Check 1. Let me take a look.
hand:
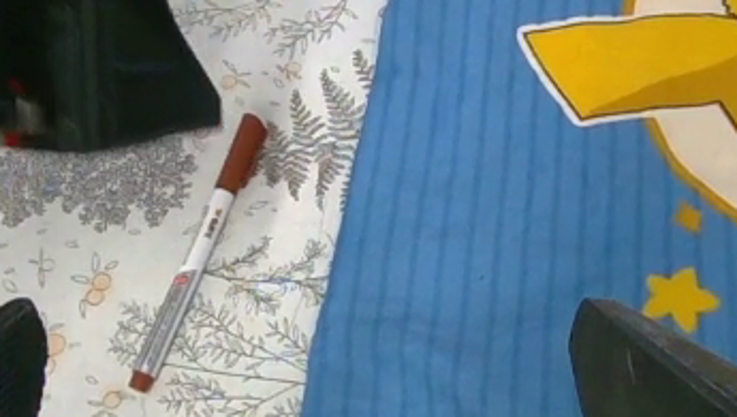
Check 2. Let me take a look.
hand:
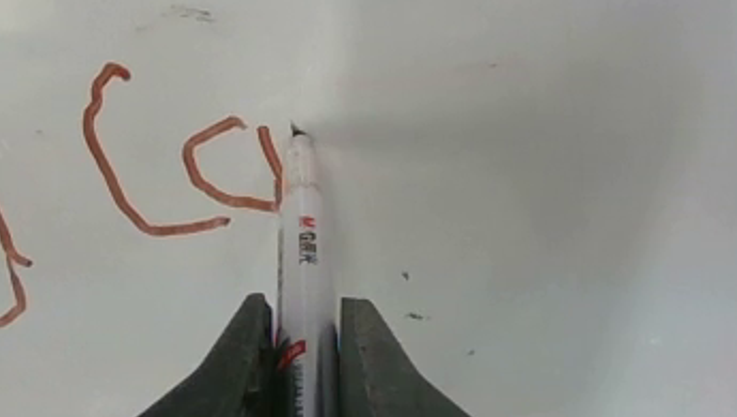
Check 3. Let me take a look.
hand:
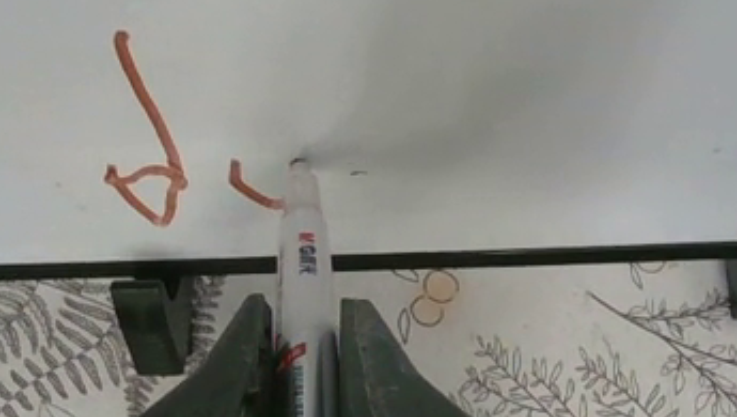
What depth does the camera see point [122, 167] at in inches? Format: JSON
{"result_in": 8.7}
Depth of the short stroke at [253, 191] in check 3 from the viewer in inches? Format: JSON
{"result_in": 8.8}
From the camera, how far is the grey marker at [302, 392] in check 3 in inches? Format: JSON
{"result_in": 4.7}
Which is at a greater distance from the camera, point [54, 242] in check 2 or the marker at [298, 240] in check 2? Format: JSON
{"result": "point [54, 242] in check 2"}
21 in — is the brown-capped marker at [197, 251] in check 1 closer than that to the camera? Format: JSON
{"result": true}
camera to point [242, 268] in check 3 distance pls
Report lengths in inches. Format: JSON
{"result_in": 9.5}
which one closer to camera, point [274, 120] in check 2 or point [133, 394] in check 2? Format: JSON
{"result": "point [274, 120] in check 2"}
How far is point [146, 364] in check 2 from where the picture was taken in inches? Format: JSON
{"result_in": 9.7}
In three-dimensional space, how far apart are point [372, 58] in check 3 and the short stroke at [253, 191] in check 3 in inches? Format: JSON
{"result_in": 1.9}
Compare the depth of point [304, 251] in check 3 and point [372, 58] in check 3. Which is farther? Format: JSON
{"result": "point [372, 58] in check 3"}
